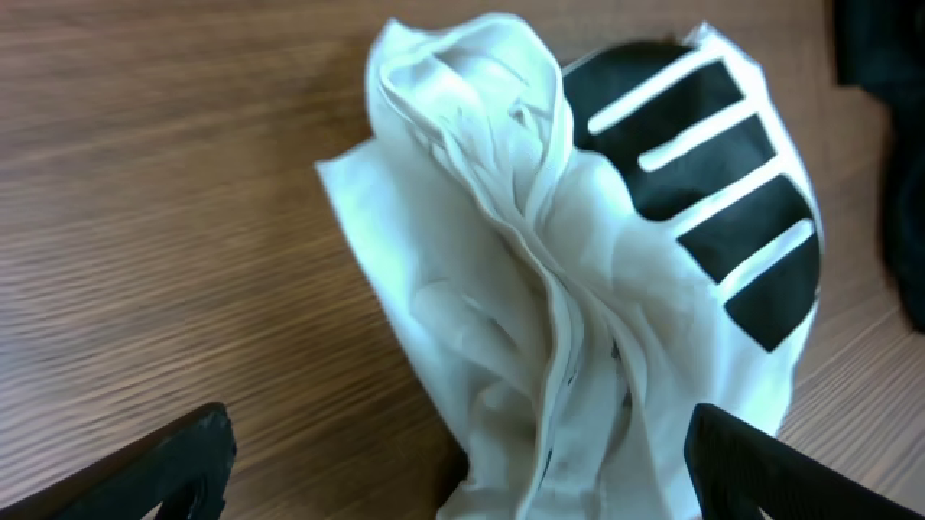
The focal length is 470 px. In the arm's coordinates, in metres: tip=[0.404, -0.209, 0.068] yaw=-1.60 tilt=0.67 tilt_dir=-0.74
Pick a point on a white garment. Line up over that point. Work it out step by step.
White garment: pixel (567, 331)
Spot straight below the gripper: (354, 360)
Error right in the image ≈ 0.057 m
Error up in the image ≈ 0.013 m
Image right, in the arm's axes = (cos(yaw), sin(yaw)) = (cos(-1.60), sin(-1.60)) = (-0.029, -1.000)
Image up, in the arm's axes = (-sin(yaw), cos(yaw)) = (1.000, -0.029)
Move = error right × image right + error up × image up = 0.057 × (-0.029, -1.000) + 0.013 × (1.000, -0.029) = (0.011, -0.057) m
Goal = tip + move = (0.404, -0.209) + (0.011, -0.057) = (0.415, -0.266) m
Distance to move = √(0.011² + (-0.057)²) = 0.058 m
Lined up before moving (within 0.02 m)? 0.058 ≥ 0.02, so no
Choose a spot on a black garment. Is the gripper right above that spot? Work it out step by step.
Black garment: pixel (878, 23)
Spot straight below the gripper: (354, 360)
Error right in the image ≈ 0.351 m
Error up in the image ≈ 0.206 m
Image right, in the arm's axes = (cos(yaw), sin(yaw)) = (cos(-1.60), sin(-1.60)) = (-0.029, -1.000)
Image up, in the arm's axes = (-sin(yaw), cos(yaw)) = (1.000, -0.029)
Move = error right × image right + error up × image up = 0.351 × (-0.029, -1.000) + 0.206 × (1.000, -0.029) = (0.196, -0.357) m
Goal = tip + move = (0.404, -0.209) + (0.196, -0.357) = (0.600, -0.566) m
Distance to move = √(0.196² + (-0.357)²) = 0.407 m
Lined up (within 0.02 m)? 0.407 ≥ 0.02, so no
